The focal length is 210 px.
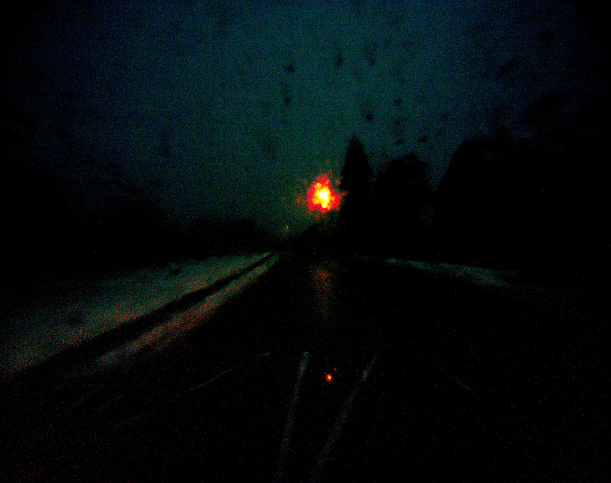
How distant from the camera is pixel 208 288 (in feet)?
25.3

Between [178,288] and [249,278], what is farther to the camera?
[249,278]

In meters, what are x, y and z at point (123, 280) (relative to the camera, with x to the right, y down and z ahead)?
(-13.34, 2.66, 15.61)

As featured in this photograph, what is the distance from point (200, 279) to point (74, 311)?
3889 millimetres

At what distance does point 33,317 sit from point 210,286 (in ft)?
15.3

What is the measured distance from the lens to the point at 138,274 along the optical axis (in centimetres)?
1978

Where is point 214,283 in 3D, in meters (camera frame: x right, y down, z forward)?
(-3.65, 1.57, 8.50)

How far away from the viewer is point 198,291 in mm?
7067

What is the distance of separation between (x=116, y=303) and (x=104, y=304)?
0.73 meters

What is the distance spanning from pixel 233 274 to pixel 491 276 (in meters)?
10.7

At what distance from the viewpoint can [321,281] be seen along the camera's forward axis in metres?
8.88

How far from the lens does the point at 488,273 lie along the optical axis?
819cm

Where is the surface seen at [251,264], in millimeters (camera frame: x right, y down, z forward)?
(-4053, 1508, 15702)

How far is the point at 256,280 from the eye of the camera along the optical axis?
30.0 ft

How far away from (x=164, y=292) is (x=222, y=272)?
14.8 feet

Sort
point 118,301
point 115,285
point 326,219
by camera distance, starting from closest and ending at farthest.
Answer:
point 118,301, point 115,285, point 326,219

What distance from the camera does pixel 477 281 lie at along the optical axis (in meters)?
6.90

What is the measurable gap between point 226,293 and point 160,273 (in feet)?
50.8

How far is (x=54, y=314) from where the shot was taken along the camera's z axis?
241 inches

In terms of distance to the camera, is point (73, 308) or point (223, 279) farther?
point (223, 279)

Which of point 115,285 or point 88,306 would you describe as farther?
point 115,285

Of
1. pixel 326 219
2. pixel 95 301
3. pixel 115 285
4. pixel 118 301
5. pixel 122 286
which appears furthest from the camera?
pixel 326 219

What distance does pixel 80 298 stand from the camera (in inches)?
355
